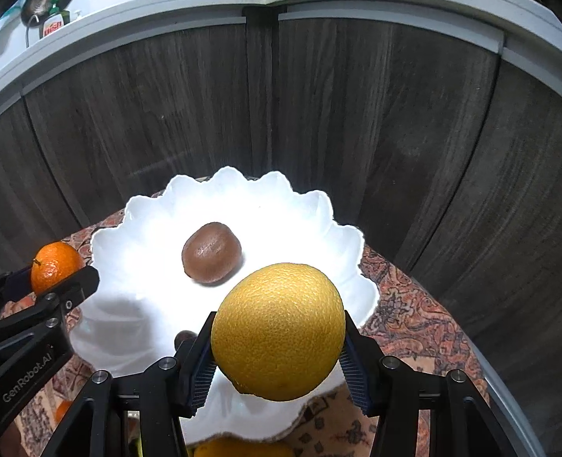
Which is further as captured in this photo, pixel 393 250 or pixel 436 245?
pixel 393 250

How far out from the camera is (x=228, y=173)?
0.29 metres

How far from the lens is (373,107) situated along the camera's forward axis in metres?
0.26

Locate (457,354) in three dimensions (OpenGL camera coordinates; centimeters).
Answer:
(18.6, -12.4, -17.7)

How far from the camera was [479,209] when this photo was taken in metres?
0.19

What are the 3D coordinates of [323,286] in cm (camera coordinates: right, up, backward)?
(1.6, -2.2, -8.9)

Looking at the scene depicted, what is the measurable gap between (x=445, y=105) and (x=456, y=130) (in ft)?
0.09

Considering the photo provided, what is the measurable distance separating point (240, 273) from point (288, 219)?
7.9cm

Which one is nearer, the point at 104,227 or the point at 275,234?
the point at 275,234

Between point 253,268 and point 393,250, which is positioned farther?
point 393,250

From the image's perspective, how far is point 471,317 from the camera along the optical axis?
228 mm

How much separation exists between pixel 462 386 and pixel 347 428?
14.8cm

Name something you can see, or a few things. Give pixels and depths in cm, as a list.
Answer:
- brown kiwi [212, 252]: 22.4 cm
- yellow lemon [279, 331]: 7.4 cm

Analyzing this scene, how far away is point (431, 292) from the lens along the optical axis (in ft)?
0.93

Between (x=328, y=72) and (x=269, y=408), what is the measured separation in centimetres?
38.3

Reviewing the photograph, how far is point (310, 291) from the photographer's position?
8.4 cm

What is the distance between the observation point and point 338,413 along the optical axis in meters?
0.15

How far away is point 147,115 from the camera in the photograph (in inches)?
13.29
